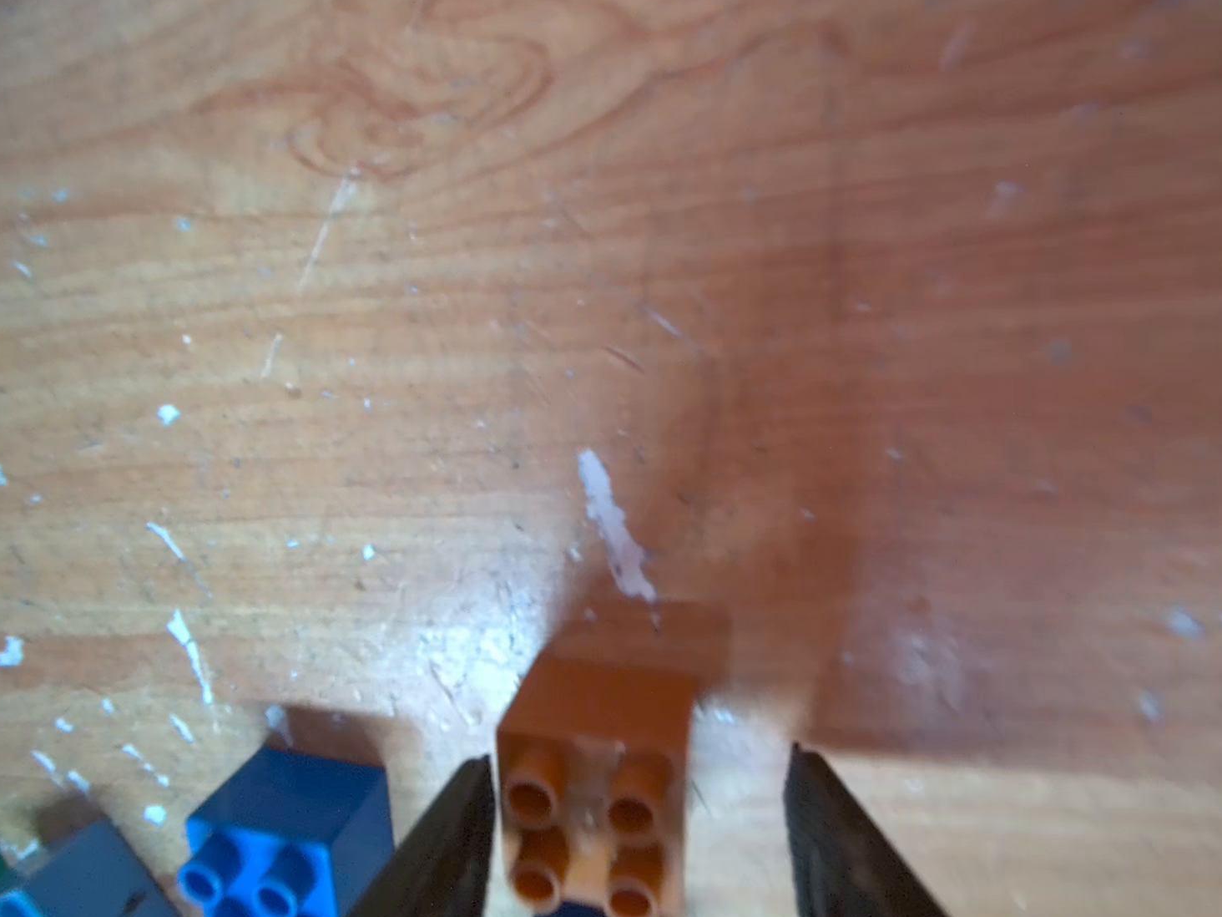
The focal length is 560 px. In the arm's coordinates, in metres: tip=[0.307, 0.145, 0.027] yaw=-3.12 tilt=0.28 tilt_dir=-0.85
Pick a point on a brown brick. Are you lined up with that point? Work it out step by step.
Brown brick: at (593, 812)
Where the gripper would land: (644, 786)
Offset right in the image ≈ -0.007 m
Offset up in the image ≈ 0.000 m
Image right, in the arm's axes = (cos(yaw), sin(yaw)) = (cos(-3.12), sin(-3.12)) = (-1.000, -0.022)
Image up, in the arm's axes = (-sin(yaw), cos(yaw)) = (0.022, -1.000)
Move = offset right · image right + offset up · image up = -0.007 · (-1.000, -0.022) + 0.000 · (0.022, -1.000) = (0.007, 0.000) m
Target = tip + move = (0.307, 0.145) + (0.007, 0.000) = (0.314, 0.145) m
Distance to move = √(0.007² + 0.000²) = 0.007 m
Lined up (within 0.02 m)? 0.007 < 0.02, so yes
